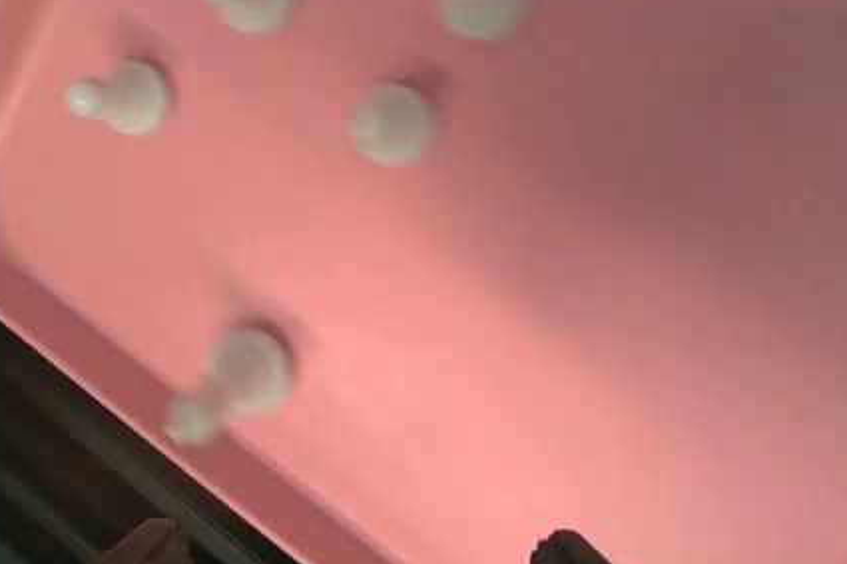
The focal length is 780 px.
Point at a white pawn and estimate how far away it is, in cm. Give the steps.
Pixel: (128, 96)
Endpoints: (108, 124), (132, 61)
Size in pixels = sqrt((132 - 108)**2 + (124 - 61)**2) = 67 px
Actual size ~ 1.4 cm
Depth = focal length * actual size / size in pixels = 780 * 1.4 / 67 = 16.3 cm
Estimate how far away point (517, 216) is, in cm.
15.5
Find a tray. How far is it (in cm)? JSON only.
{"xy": [664, 309], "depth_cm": 15.2}
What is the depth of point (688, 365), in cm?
15.3
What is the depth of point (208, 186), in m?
0.171
